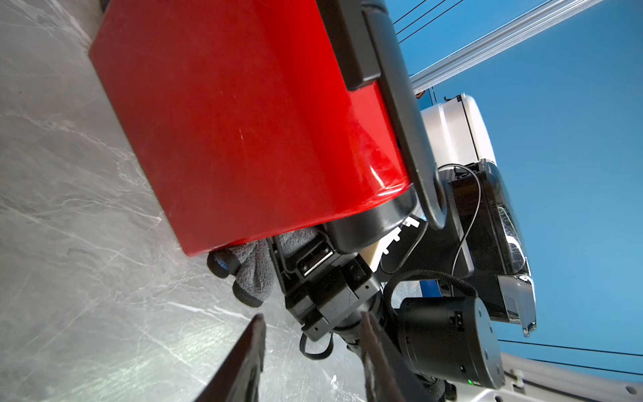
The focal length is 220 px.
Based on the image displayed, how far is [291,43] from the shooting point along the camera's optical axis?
100 mm

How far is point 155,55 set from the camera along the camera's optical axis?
0.14 metres

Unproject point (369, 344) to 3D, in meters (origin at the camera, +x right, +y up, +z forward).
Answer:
(0.020, -0.050, 0.081)

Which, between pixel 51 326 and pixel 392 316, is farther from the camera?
pixel 392 316

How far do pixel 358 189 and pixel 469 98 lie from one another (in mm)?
380

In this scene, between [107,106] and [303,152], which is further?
[107,106]

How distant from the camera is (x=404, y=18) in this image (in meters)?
0.53

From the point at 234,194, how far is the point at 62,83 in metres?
0.16

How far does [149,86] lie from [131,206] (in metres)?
0.09

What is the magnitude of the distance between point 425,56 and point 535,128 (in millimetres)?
351

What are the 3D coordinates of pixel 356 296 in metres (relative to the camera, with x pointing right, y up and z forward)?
(0.030, -0.067, 0.163)

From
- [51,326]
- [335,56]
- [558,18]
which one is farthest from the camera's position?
[558,18]

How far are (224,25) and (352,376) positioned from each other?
0.42 m

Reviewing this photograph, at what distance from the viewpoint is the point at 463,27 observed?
1.946 feet

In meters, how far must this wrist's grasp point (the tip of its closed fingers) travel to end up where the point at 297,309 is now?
0.07

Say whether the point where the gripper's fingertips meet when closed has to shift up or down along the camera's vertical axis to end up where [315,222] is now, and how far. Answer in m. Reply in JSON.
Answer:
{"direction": "up", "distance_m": 0.038}

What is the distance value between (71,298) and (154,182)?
9.0 centimetres

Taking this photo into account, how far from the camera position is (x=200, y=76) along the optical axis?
0.428 feet

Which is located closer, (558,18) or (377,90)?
(377,90)

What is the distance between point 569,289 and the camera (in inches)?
22.09

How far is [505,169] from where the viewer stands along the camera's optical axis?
0.64 m

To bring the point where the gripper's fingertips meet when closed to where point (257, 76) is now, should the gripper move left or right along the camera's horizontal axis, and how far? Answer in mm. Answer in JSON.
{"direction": "left", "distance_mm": 28}

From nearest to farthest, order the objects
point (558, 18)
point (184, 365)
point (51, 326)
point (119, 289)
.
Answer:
point (51, 326)
point (119, 289)
point (184, 365)
point (558, 18)

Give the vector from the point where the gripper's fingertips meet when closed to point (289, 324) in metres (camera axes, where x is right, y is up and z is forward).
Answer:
(-0.031, -0.096, 0.181)

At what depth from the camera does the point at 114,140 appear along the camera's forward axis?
7.21 inches

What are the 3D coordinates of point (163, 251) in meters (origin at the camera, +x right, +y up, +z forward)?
(-0.129, -0.043, 0.193)

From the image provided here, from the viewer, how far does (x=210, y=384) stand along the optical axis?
62 mm
